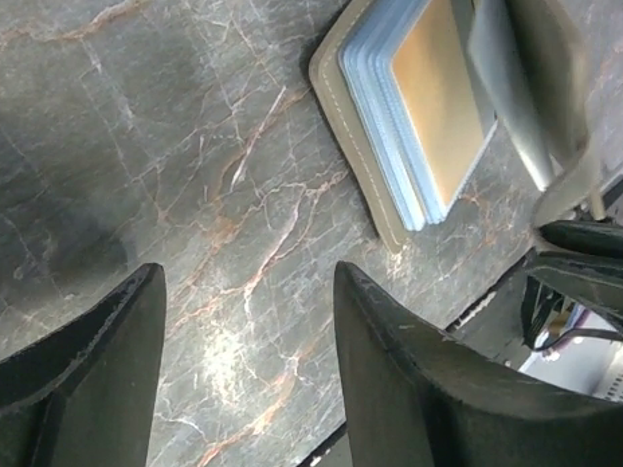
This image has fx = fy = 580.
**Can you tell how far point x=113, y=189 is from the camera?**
About 13.6 centimetres

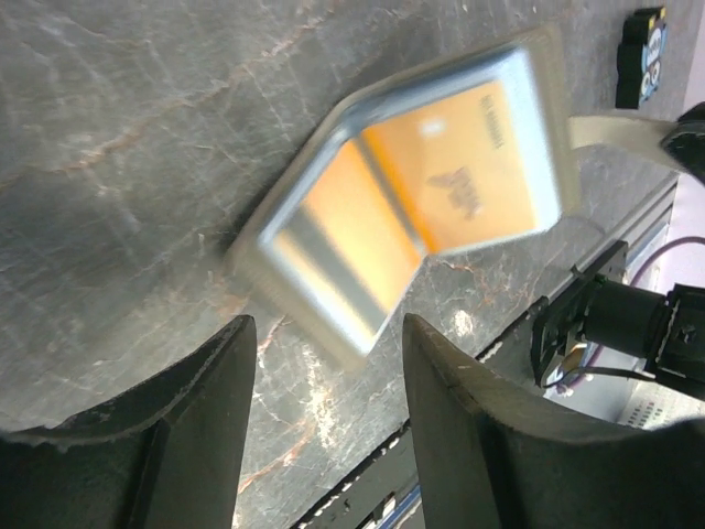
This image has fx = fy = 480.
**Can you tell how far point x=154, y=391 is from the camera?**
About 8.6 centimetres

